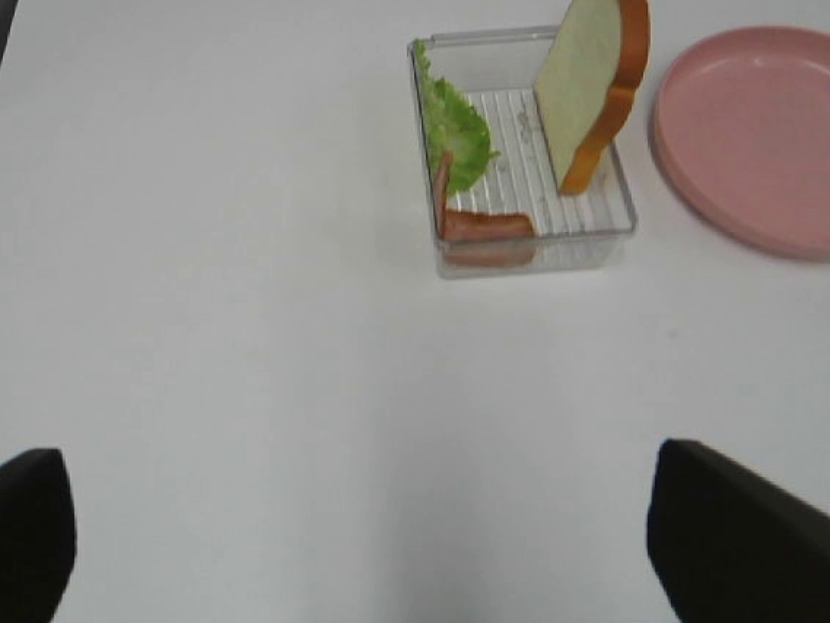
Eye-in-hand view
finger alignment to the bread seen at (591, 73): Right: 159mm; up: 45mm
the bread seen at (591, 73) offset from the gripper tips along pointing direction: 399mm
